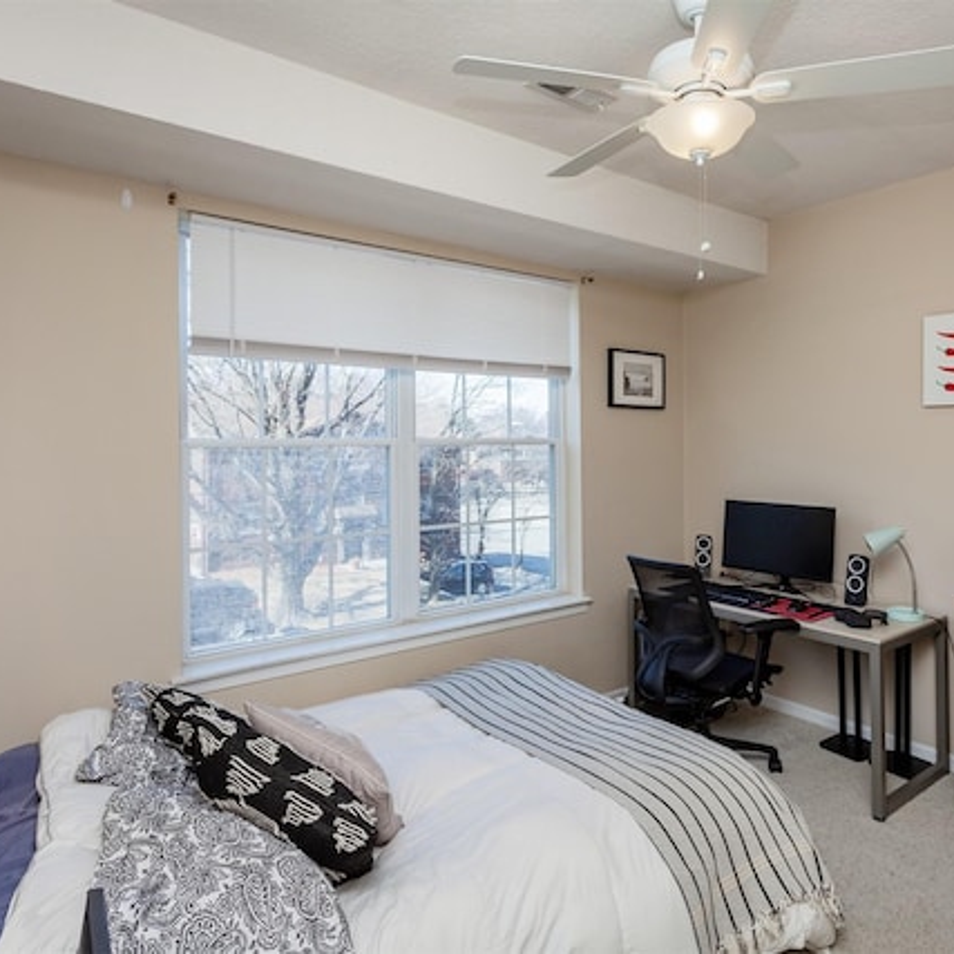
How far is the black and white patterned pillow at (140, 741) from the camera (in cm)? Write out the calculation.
Endpoints: (75, 772), (189, 773)
True size ~ 28.0 cm
Size in the image = sqrt((189 - 75)**2 + (773 - 772)**2) = 114 px
Focal length ~ 690 px
Distance = focal length * true size / size in the image = 690 * 28.0 / 114 = 169.5 cm
